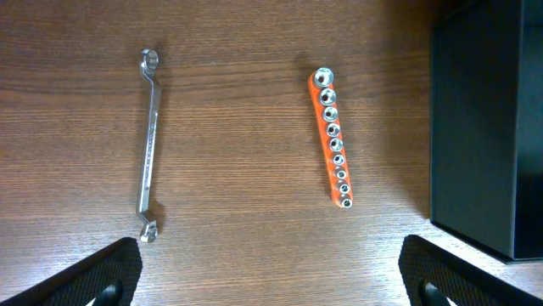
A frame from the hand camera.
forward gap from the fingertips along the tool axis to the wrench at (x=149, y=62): 16.7 cm.
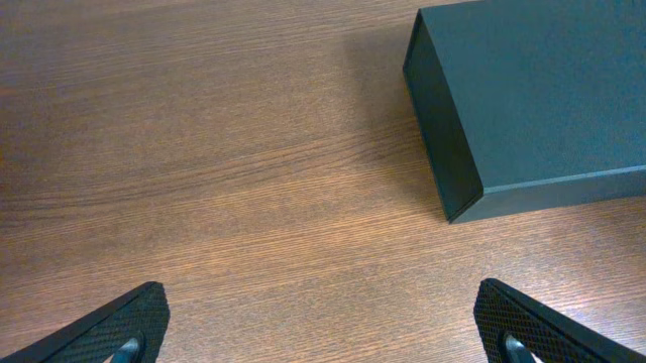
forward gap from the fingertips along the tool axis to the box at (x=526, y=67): 20.9 cm.
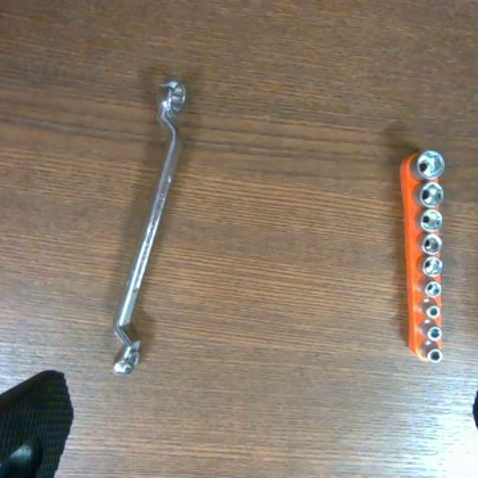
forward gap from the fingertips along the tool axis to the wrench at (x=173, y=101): 17.6 cm.
